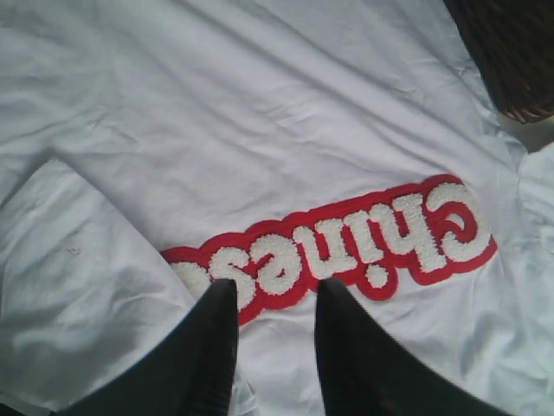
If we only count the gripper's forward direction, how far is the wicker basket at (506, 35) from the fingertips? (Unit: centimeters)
34.3 centimeters
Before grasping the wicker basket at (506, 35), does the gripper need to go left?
No
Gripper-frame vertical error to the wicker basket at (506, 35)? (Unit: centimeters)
Up by 6.8 centimeters
